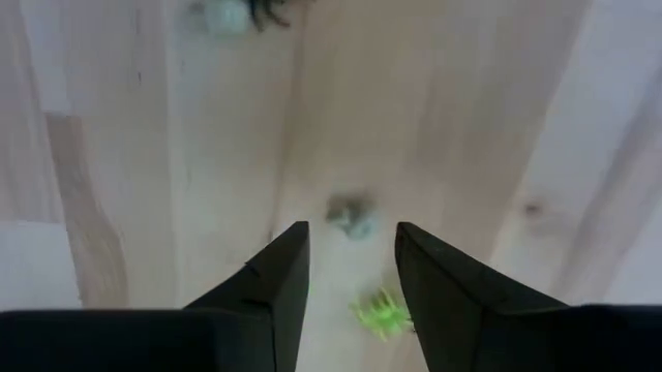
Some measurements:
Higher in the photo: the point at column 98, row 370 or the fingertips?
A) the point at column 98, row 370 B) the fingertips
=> B)
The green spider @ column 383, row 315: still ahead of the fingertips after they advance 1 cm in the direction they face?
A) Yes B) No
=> A)
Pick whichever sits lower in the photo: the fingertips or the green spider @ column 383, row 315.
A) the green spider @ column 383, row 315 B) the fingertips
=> A)
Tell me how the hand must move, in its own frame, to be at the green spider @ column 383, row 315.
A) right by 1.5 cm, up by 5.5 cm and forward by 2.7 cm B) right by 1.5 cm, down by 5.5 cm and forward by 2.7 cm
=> B)
